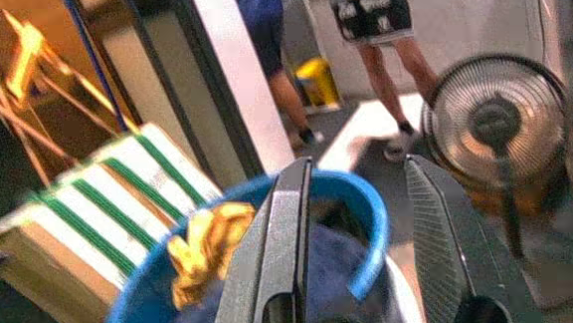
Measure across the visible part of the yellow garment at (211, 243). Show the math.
Physical span ≈ 13.6 cm
Endpoints: (172, 285), (249, 204)
Apparent span = √((249 − 172)² + (285 − 204)²) = 112 px
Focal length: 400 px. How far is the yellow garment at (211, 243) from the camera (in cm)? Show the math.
Depth = focal length × physical span / apparent span = 400 × 13.6 / 112 = 48.6 cm
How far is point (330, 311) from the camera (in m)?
0.298
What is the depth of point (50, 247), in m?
0.440
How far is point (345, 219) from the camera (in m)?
0.472
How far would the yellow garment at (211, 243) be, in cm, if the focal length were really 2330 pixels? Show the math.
Depth = focal length × physical span / apparent span = 2330 × 13.6 / 112 = 282.9 cm
